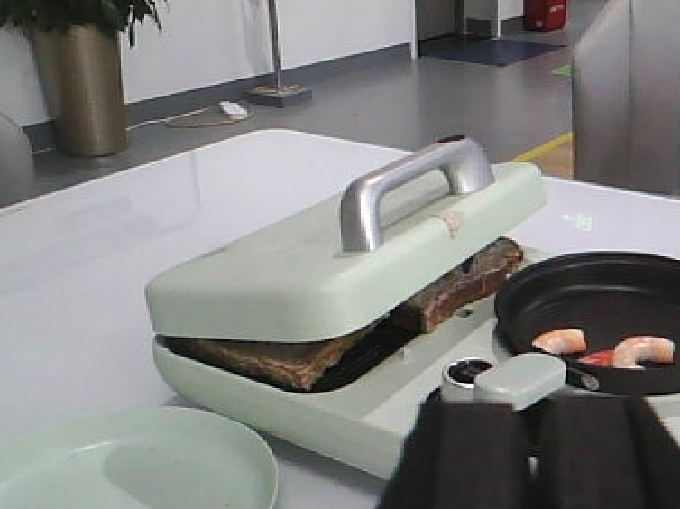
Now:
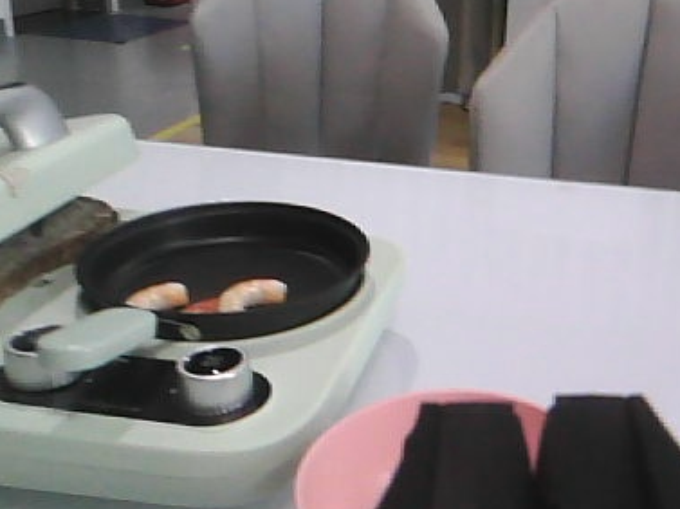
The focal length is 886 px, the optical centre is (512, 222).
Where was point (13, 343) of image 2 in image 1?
[450, 373]
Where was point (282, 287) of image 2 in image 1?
[670, 346]
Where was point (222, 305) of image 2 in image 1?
[616, 358]
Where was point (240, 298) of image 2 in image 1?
[632, 352]
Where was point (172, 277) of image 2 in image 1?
[573, 322]
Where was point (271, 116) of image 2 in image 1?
[635, 147]
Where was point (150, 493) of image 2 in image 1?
out of view
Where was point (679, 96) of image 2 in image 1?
out of view
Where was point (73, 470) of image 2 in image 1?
hidden
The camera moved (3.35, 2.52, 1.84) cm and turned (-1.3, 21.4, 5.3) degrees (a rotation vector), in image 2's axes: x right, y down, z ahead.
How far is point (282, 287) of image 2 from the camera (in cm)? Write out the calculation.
Match in image 1: (670, 346)
Lens distortion: small
Corrected for the turn = (670, 346) rotated by (1.3, -21.4, -5.3) degrees = (346, 326)
Parallax in x = 346 - 282 = 64 px
Pixels from centre = 346 - 512 = -166 px
Depth = (focal length × move right - pixels from centre × move ahead) / parallax = (886 × 3.35 - (-166) × 1.84) / 64 = (2968.1 - (-305.44)) / 64 = 3273.54 / 64 = 51.1 cm
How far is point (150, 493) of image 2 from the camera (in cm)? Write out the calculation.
Match in image 1: out of view, so can't triangulate
Depth by eye ≈ 39.7 cm
